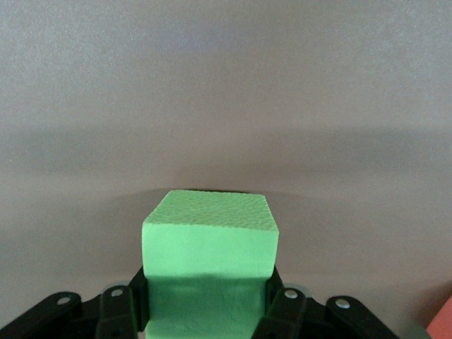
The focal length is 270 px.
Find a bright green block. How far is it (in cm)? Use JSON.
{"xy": [210, 241], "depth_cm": 12.4}
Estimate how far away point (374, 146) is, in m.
0.183
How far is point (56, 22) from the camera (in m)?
0.157
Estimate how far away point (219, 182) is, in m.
0.187
